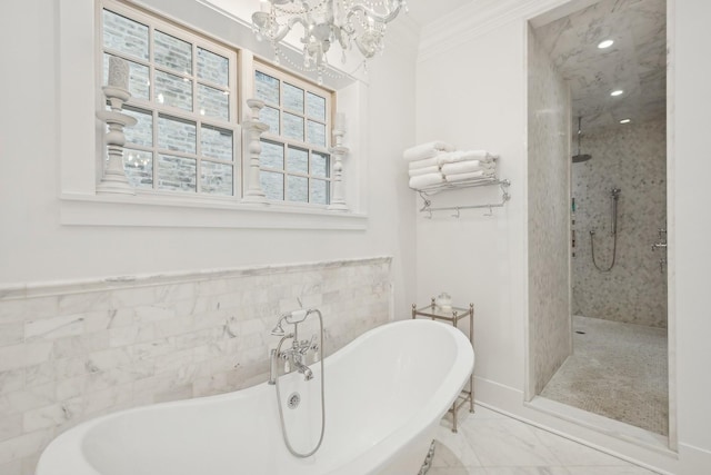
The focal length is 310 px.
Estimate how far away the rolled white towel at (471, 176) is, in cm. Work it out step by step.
Edges: (445, 179), (493, 172)
Physical size ~ 32.0 cm
Apparent size = sqrt((493 - 445)**2 + (179 - 172)**2) = 49 px
Distance from the camera = focal length * physical size / apparent size = 310 * 32.0 / 49 = 202.4 cm
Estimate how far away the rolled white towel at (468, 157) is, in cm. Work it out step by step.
Edges: (441, 157), (496, 155)
Physical size ~ 36.1 cm
Apparent size = sqrt((496 - 441)**2 + (157 - 155)**2) = 55 px
Distance from the camera = focal length * physical size / apparent size = 310 * 36.1 / 55 = 203.5 cm
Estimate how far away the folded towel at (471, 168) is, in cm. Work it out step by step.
Edges: (441, 170), (495, 163)
Physical size ~ 35.4 cm
Apparent size = sqrt((495 - 441)**2 + (170 - 163)**2) = 54 px
Distance from the camera = focal length * physical size / apparent size = 310 * 35.4 / 54 = 203.2 cm
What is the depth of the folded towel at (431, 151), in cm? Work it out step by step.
Edges: (403, 157), (451, 145)
Physical size ~ 35.1 cm
Apparent size = sqrt((451 - 403)**2 + (157 - 145)**2) = 49 px
Distance from the camera = focal length * physical size / apparent size = 310 * 35.1 / 49 = 222.1 cm
